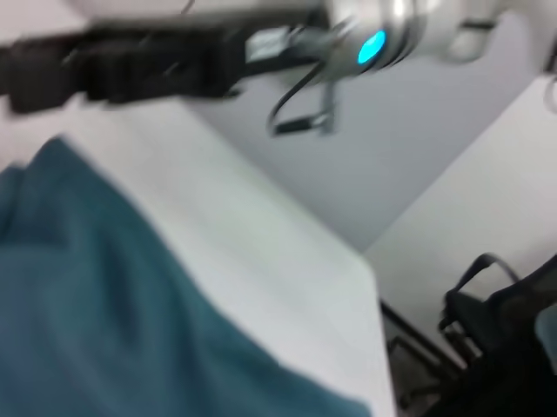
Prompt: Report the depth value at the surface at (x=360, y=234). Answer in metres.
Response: 0.708

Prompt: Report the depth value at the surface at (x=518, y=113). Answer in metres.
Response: 2.348

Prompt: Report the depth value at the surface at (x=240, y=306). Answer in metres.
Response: 0.378

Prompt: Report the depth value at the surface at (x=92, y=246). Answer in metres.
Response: 0.281

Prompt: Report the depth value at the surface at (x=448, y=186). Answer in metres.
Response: 2.508

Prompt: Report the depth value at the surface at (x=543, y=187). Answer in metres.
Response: 2.451

